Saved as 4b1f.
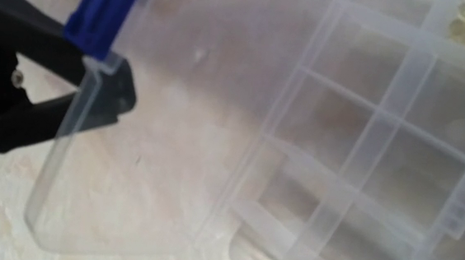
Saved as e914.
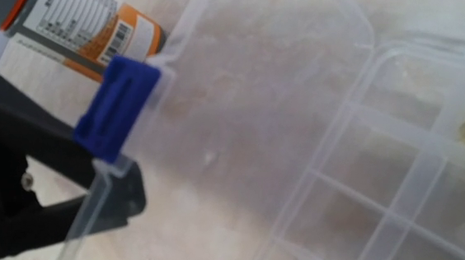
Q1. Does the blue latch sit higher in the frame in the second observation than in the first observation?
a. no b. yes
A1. a. no

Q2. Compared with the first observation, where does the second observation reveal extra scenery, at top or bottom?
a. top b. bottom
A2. a. top

